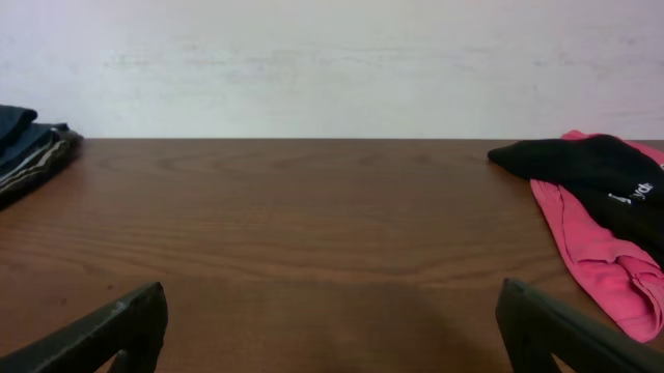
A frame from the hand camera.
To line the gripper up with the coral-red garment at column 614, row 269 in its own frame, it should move 25.9 cm right and 12.5 cm down.
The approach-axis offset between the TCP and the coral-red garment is 17.4 cm.
